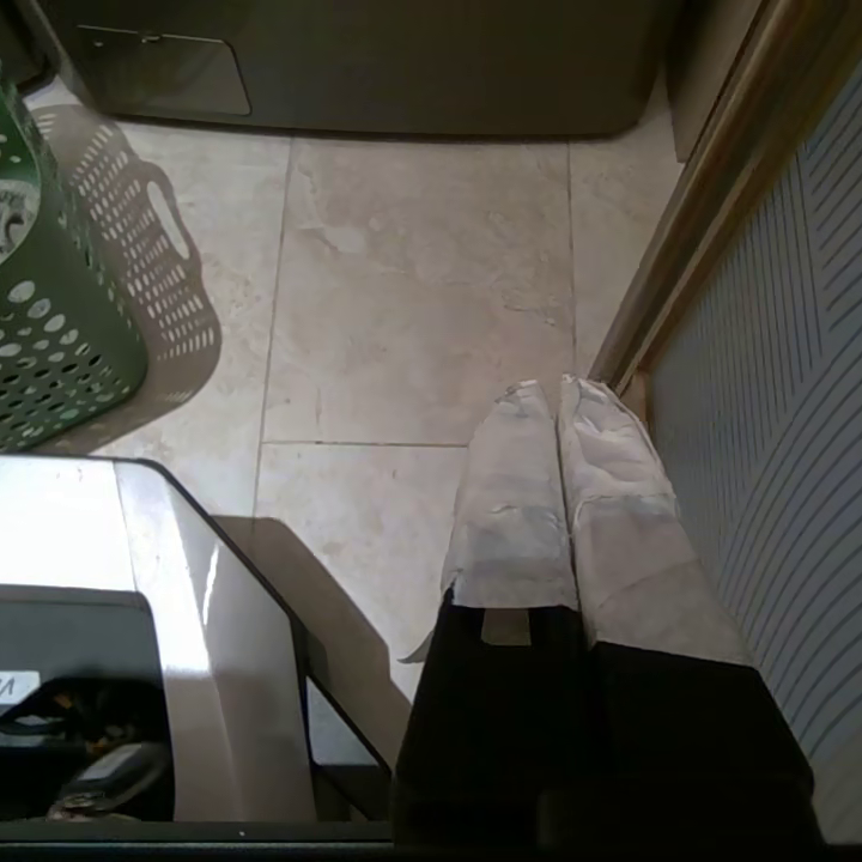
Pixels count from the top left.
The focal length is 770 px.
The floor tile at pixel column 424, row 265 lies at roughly 86.3 cm from the camera.
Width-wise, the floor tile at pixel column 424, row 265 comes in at 32.1 cm.
